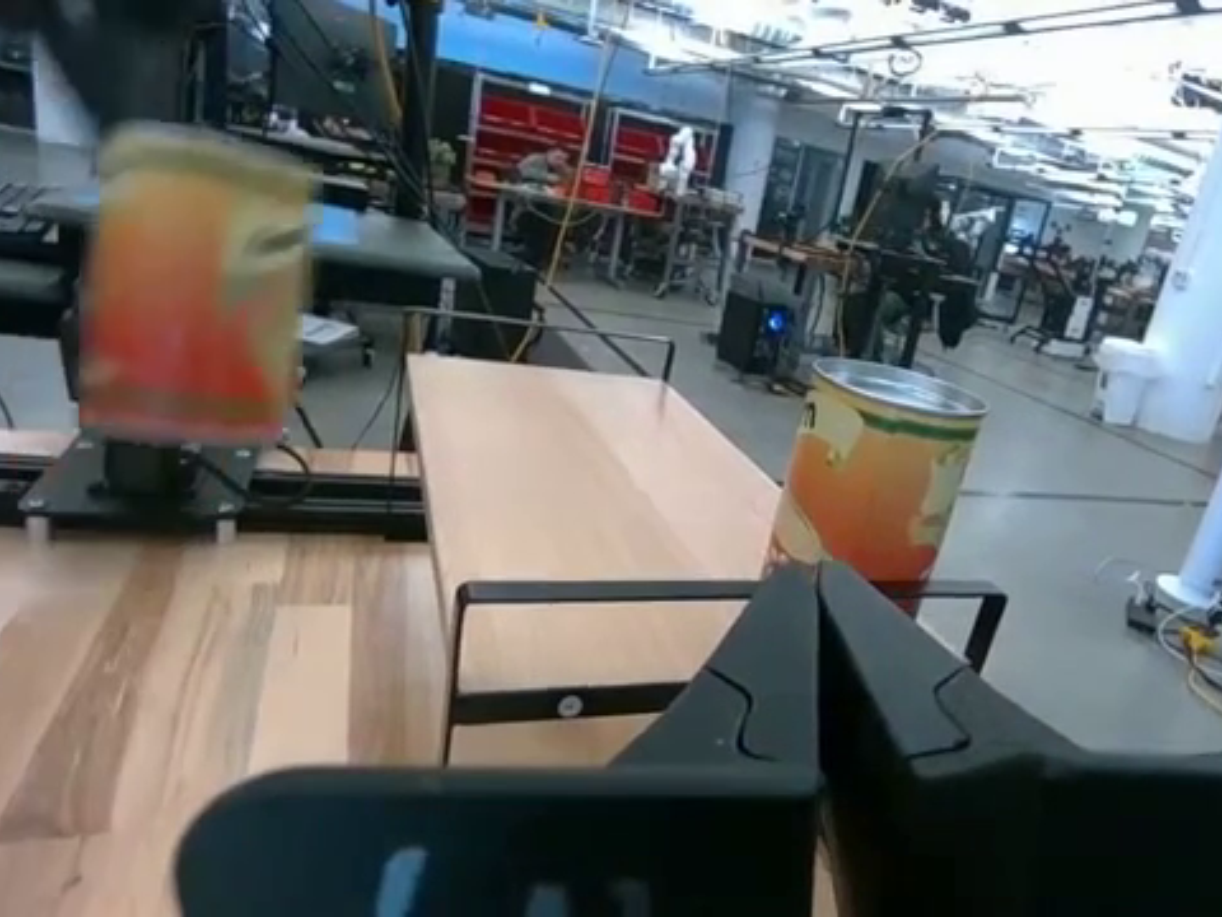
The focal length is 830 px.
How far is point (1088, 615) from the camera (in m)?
2.915
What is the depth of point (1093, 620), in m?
2.901
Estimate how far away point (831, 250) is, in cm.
500.4
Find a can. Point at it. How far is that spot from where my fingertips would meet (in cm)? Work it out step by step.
Where the fingertips would meet: at (800, 603), depth ≈ 10.9 cm
Can: at (889, 421), depth ≈ 28.7 cm
Forward = object depth − fingertip depth = 28.7 − 10.9 = 17.8 cm
Right of the fingertips ≈ 4.8 cm
Down from the fingertips ≈ -3.3 cm
Total distance = √(forward² + right² + down²) = √(17.8² + 4.8² + (-3.3)²) = 18.7 cm
